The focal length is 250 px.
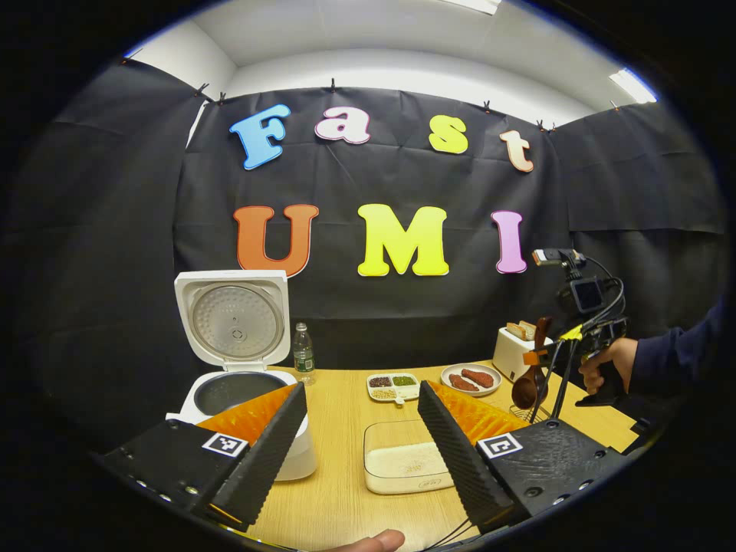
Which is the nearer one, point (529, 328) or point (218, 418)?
point (218, 418)

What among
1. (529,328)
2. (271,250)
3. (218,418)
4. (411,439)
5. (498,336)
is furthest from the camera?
(271,250)

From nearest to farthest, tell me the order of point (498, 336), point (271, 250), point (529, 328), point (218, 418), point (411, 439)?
1. point (218, 418)
2. point (411, 439)
3. point (529, 328)
4. point (498, 336)
5. point (271, 250)

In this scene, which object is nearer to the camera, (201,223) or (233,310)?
(233,310)

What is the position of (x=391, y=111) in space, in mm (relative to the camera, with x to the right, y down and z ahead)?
(90, -760, 781)

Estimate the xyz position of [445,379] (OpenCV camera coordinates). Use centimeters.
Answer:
(22.2, 34.1, 62.5)

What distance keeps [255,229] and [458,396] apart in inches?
31.99

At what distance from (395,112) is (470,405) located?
107.6cm

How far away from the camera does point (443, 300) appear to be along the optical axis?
0.84m

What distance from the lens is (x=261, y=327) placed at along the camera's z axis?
0.43m

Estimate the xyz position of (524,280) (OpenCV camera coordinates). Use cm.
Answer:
(62.0, 1.7, 82.9)

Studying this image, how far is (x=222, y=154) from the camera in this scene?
28.03 inches

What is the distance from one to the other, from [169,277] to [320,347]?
0.61 m

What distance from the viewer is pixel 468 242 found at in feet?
2.75

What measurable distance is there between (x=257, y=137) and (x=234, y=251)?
50.9 cm

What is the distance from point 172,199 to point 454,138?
111.4 centimetres

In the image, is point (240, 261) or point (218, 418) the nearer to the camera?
point (218, 418)

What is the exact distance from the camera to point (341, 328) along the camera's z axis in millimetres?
797

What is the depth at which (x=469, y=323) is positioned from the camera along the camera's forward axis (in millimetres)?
852

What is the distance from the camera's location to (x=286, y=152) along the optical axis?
753 millimetres

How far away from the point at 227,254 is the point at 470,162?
991mm

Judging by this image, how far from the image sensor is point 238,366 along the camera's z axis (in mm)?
426

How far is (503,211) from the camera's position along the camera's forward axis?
0.82 m
